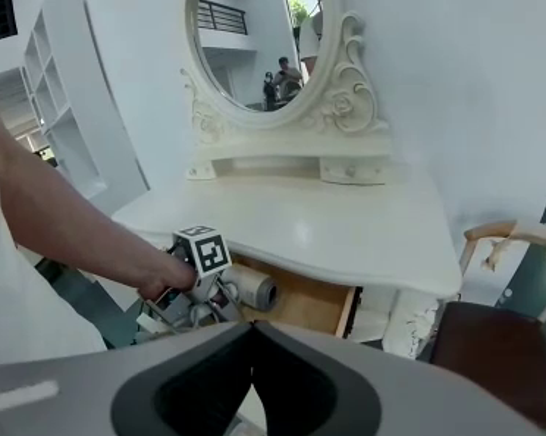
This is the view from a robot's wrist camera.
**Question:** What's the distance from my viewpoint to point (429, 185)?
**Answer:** Approx. 20.0 inches

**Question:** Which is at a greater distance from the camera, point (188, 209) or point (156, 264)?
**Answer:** Point (188, 209)

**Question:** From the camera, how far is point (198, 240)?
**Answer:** Approx. 10.4 inches

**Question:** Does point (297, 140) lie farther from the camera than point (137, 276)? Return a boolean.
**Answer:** True

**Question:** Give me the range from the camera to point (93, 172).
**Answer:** Approx. 62.1 inches

